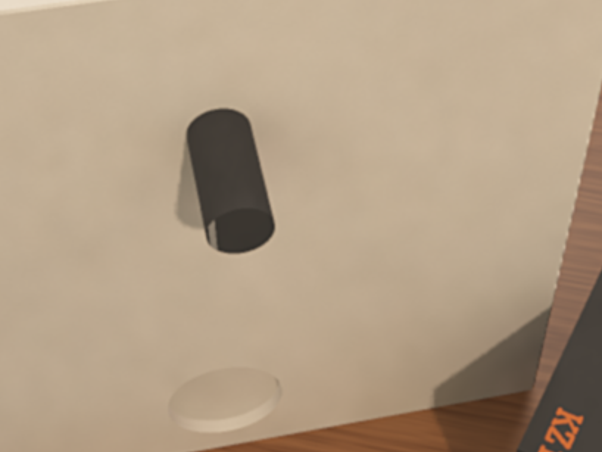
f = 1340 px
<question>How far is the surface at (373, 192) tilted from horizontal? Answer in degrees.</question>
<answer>~90 deg.</answer>
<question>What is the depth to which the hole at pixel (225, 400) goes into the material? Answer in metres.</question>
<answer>~0.003 m.</answer>
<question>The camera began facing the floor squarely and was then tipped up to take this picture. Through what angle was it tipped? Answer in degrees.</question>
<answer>~39 deg.</answer>
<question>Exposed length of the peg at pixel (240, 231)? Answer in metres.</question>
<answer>~0.025 m.</answer>
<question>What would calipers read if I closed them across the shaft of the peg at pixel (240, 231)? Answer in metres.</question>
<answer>~0.012 m.</answer>
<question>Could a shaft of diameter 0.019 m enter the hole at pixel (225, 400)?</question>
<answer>Yes.</answer>
